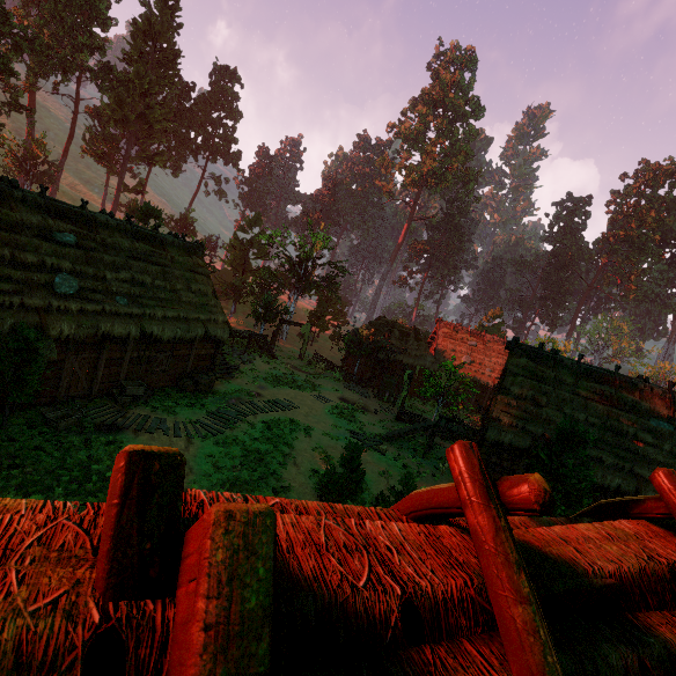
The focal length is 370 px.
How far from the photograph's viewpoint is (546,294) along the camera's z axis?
68.1m

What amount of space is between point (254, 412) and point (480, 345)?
27791 mm

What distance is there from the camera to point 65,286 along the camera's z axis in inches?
556

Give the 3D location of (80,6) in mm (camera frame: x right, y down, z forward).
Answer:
(-28426, -36556, 38900)

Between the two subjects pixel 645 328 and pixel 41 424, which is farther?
pixel 645 328

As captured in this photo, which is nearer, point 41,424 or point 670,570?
point 670,570

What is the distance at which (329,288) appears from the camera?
44534mm

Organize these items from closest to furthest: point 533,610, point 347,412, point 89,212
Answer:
1. point 533,610
2. point 89,212
3. point 347,412

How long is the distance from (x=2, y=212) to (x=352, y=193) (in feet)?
217

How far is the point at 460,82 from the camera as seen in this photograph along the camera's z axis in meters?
64.9

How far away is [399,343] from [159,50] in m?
49.2

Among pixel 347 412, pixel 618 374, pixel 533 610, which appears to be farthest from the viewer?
pixel 347 412

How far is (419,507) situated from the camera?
5.92 feet

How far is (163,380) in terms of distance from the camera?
1948 centimetres

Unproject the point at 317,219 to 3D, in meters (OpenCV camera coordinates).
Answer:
(-3.71, -21.13, 65.02)

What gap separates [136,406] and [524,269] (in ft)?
244

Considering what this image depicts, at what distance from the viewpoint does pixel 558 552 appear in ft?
5.86

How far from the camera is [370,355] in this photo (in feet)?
110

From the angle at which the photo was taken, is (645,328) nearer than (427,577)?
No

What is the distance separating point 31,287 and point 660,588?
1741 centimetres

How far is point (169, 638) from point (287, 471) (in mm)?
16120

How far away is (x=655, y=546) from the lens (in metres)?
2.12

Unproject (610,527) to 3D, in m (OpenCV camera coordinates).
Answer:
(1.56, 1.09, 2.21)
